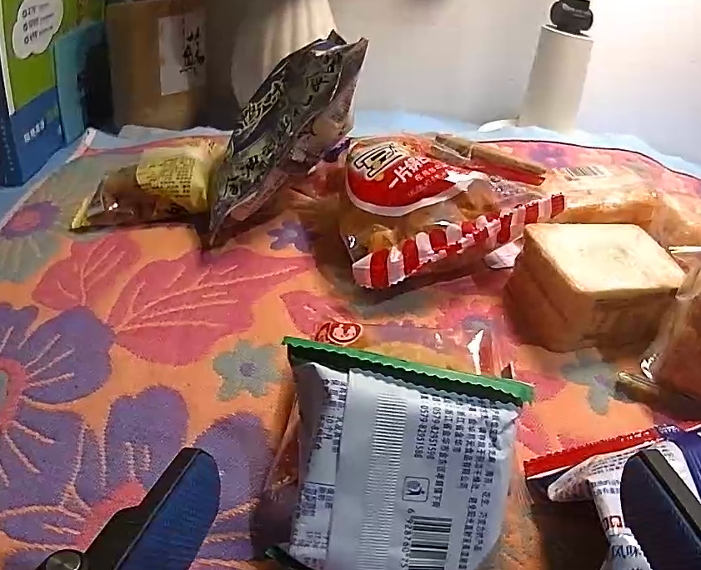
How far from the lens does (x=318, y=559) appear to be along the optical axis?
118 millimetres

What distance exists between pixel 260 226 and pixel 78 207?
0.403 feet

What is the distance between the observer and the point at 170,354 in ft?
0.639

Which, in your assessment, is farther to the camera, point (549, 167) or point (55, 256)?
point (549, 167)

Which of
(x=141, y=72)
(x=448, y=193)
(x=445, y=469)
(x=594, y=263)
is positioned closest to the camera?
(x=445, y=469)

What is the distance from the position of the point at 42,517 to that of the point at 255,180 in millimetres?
171

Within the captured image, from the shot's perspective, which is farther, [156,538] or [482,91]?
[482,91]

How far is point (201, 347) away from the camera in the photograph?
0.200m

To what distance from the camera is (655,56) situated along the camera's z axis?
16.34 inches

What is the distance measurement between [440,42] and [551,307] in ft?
1.099

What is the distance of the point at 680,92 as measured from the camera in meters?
0.432

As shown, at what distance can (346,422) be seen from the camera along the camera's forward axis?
0.123 m

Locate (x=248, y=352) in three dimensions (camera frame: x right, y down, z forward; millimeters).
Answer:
(-40, 26, 200)

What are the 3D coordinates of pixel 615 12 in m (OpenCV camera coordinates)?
(0.246, -0.269, 0.397)

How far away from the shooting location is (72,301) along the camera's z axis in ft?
0.709

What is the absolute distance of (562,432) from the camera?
17.5 centimetres

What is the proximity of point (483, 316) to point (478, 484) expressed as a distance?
0.119 meters

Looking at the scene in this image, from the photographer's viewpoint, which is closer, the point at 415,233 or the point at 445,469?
the point at 445,469

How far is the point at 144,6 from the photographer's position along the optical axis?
0.354 meters

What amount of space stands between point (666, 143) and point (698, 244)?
0.918 ft

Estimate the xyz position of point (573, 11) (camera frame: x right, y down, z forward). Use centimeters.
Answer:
(17.3, -22.6, 34.5)

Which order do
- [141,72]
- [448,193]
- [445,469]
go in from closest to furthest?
[445,469] < [448,193] < [141,72]

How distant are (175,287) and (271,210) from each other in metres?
0.084
